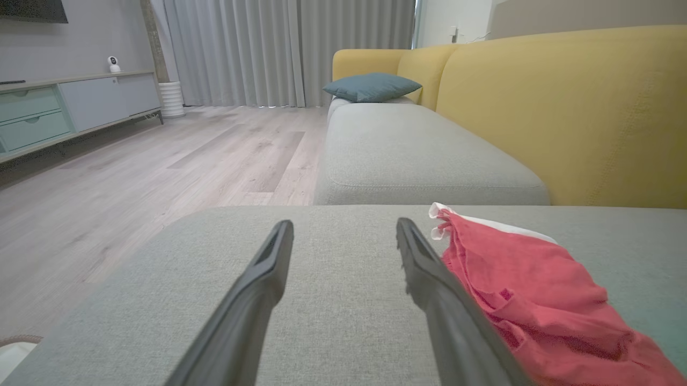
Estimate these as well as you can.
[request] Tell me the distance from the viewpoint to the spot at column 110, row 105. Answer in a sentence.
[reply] It's 1.96 m away.
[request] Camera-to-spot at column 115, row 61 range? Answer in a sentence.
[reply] That's 2.30 m.
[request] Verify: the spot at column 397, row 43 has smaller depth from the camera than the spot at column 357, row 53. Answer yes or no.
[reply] no
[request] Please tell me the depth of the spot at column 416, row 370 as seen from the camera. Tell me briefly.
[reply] Approximately 0.19 m.
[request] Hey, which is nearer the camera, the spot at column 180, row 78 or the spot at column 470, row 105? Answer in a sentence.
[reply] The spot at column 470, row 105 sits closer.
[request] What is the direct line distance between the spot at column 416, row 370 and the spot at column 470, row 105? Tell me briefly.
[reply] Roughly 1.15 m.
